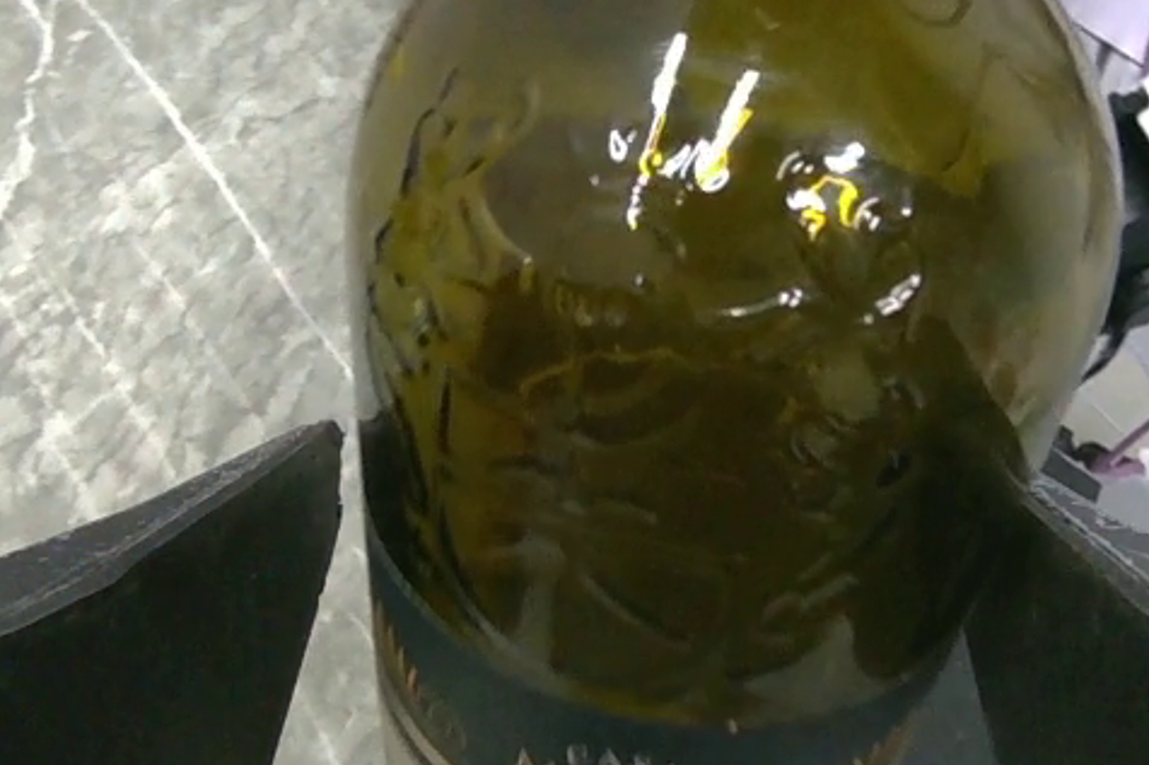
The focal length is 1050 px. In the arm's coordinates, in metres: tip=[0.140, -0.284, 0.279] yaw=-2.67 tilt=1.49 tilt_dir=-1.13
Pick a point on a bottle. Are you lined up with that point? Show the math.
Bottle: at (732, 206)
Spot straight below the gripper: (640, 454)
Gap right in the picture ≈ -0.015 m (measured in the arm's xy plane; from this camera angle, the point appears right of the landing spot)
Gap up in the picture ≈ -0.019 m (measured in the arm's xy plane; from this camera angle, the point appears above the landing spot)
Picture right, in the arm's axes = (cos(yaw), sin(yaw)) = (cos(-2.67), sin(-2.67)) = (-0.891, -0.454)
Picture up, in the arm's axes = (-sin(yaw), cos(yaw)) = (0.454, -0.891)
Move = gap right · picture right + gap up · picture up = -0.015 · (-0.891, -0.454) + (-0.019) · (0.454, -0.891) = (0.005, 0.024) m
Goal = tip + move = (0.140, -0.284) + (0.005, 0.024) = (0.145, -0.260) m
Distance to move = √(0.005² + 0.024²) = 0.025 m
Lined up (within 0.02 m)? 0.025 ≥ 0.02, so no
